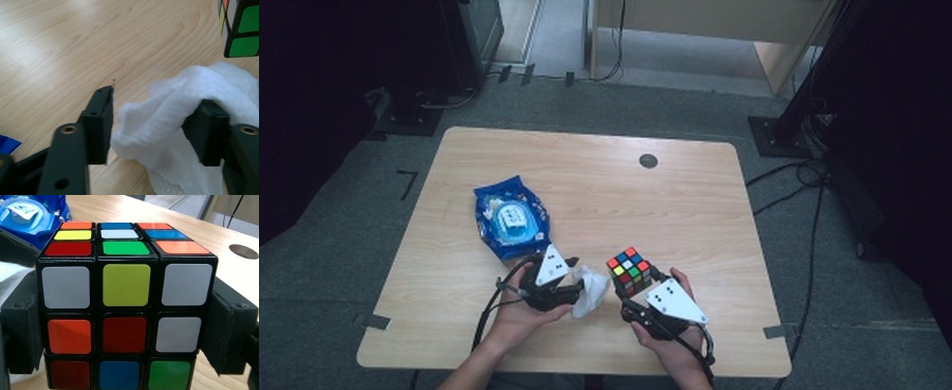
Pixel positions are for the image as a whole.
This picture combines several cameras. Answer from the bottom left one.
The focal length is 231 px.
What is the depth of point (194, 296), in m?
0.07
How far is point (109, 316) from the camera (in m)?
0.07
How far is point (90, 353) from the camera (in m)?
0.08
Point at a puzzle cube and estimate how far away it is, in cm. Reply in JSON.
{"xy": [124, 301], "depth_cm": 7.1}
